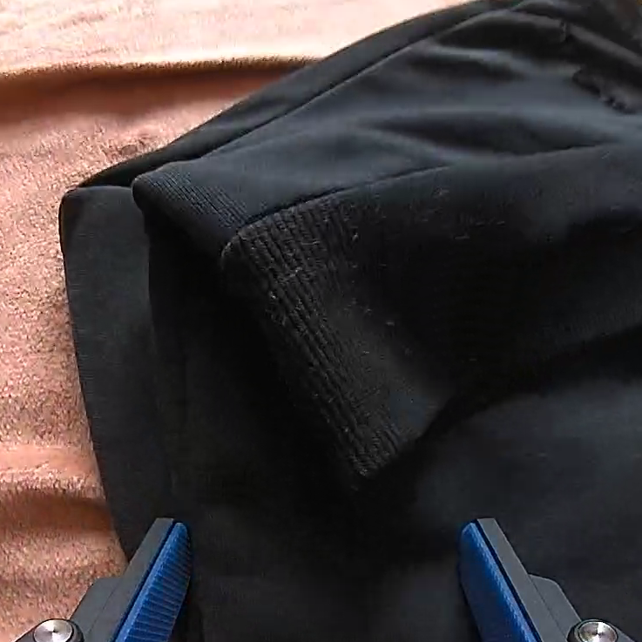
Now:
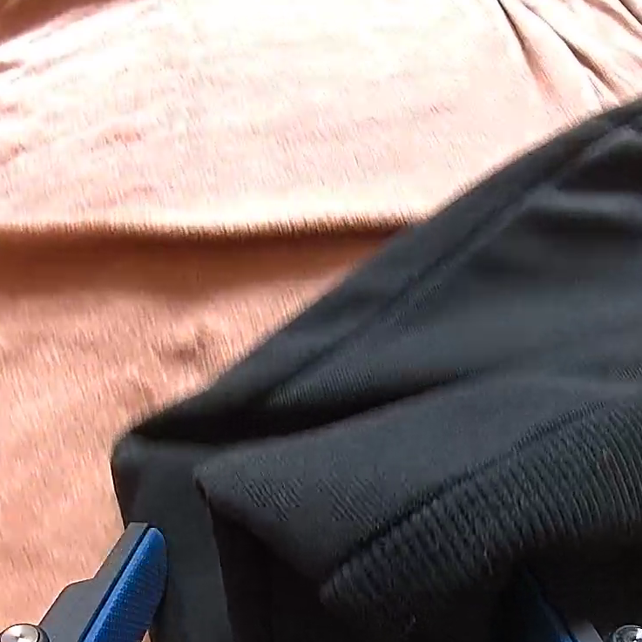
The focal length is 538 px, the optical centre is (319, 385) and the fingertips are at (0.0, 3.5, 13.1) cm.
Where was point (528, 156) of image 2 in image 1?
[413, 21]
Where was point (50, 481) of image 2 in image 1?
[0, 253]
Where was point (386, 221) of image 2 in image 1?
[298, 60]
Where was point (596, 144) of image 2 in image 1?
[473, 17]
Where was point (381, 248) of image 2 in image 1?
[291, 74]
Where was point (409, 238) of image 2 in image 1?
[314, 67]
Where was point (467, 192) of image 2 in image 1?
[363, 41]
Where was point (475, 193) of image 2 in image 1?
[369, 42]
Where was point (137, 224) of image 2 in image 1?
[99, 62]
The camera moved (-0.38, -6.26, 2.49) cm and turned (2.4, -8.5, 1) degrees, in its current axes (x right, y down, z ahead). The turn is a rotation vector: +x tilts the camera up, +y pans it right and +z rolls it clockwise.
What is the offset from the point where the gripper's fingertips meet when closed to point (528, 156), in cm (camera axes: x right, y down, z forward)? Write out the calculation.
In image 1: (413, 21)
Lens distortion: too large to triangulate
Depth by eye ≈ 14.0 cm
Right of the camera ≈ 6.2 cm
Down from the camera ≈ -6.8 cm
Offset = (right, down, depth) − fingertips = (6.2, -6.8, 14.0) − (0.0, 3.5, 13.1) = (6.2, -10.3, 0.9) cm
Is that point where the fingertips would close? no
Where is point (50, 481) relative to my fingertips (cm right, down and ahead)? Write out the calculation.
In image 1: (0, 253)
Lens distortion: too large to triangulate
Depth by eye ≈ 14.0 cm
Right of the camera ≈ -7.8 cm
Down from the camera ≈ 2.8 cm
Offset = (right, down, depth) − fingertips = (-7.8, 2.8, 14.0) − (0.0, 3.5, 13.1) = (-7.8, -0.7, 0.9) cm
Is that point where the fingertips would close? no
